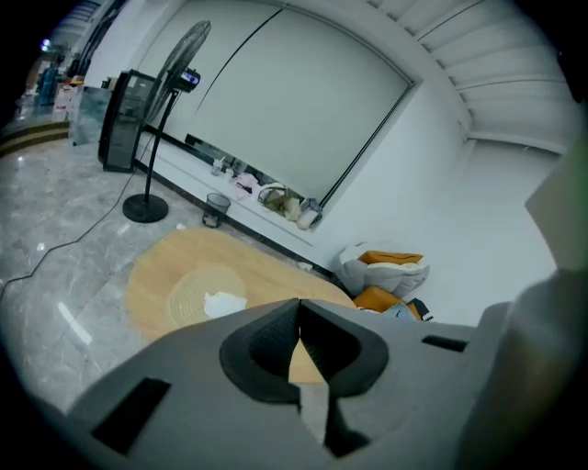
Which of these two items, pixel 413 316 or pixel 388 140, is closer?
pixel 413 316

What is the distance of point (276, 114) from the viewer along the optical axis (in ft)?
3.52

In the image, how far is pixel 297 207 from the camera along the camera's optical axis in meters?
1.29

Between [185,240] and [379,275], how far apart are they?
3.700 ft

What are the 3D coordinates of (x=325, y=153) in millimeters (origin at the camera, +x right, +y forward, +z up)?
(301, 1279, 799)

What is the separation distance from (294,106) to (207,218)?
135.8 centimetres

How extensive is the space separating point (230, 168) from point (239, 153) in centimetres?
17.8

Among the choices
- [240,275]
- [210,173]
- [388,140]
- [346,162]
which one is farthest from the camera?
[346,162]

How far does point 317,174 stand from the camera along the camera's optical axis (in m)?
1.39

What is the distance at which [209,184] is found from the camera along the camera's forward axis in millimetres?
1184

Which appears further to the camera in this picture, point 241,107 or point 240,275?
point 241,107

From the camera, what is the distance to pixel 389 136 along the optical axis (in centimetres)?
97.8

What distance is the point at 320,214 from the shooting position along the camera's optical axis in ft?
4.59

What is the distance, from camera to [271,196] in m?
1.27

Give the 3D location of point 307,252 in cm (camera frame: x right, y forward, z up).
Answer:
(12.8, 153.0, -22.7)

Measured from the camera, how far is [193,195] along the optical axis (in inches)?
48.83

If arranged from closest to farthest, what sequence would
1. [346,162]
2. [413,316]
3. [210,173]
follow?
[413,316]
[210,173]
[346,162]

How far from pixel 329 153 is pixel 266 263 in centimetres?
124.8

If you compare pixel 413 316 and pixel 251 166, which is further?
pixel 251 166

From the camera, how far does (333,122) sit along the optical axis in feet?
3.67

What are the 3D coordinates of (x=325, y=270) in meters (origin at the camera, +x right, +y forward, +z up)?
(0.364, 1.644, -0.463)

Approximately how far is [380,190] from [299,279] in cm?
117.8

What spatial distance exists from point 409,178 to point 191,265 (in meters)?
1.80
